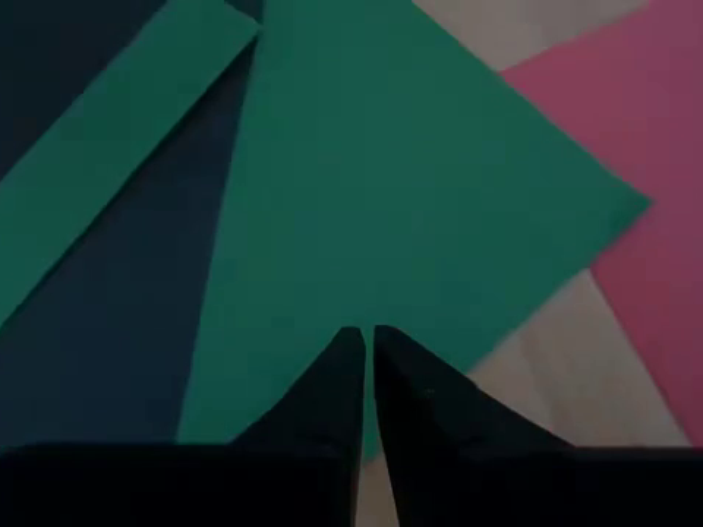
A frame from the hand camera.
Operator: depth from camera for the green sheet near x=406, y=205
Robot: 0.142 m
Operator: depth from camera for the spot at pixel x=312, y=347
Robot: 0.135 m
Operator: depth from camera for the spot at pixel x=577, y=281
Robot: 0.133 m
Operator: depth from camera for the spot at pixel x=175, y=75
Robot: 0.161 m
